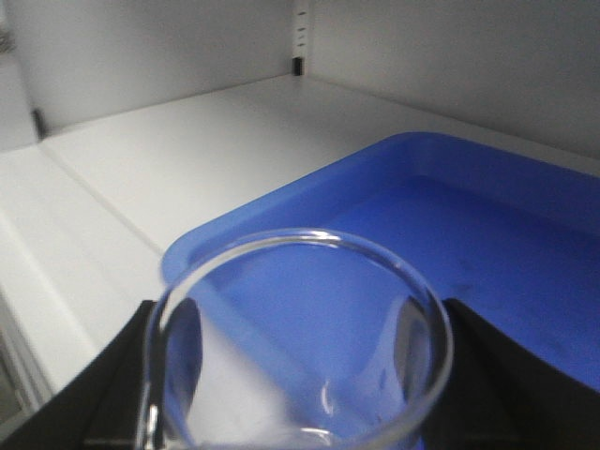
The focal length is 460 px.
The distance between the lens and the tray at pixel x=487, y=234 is 317 millimeters.
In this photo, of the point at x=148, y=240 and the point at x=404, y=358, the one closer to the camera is the point at x=404, y=358.
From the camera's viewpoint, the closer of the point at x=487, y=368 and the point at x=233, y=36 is the point at x=487, y=368.
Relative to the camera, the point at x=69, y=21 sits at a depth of 454 millimeters.
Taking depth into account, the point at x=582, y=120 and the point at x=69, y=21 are 499 millimeters apart.
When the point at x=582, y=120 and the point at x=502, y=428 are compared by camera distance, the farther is the point at x=582, y=120.
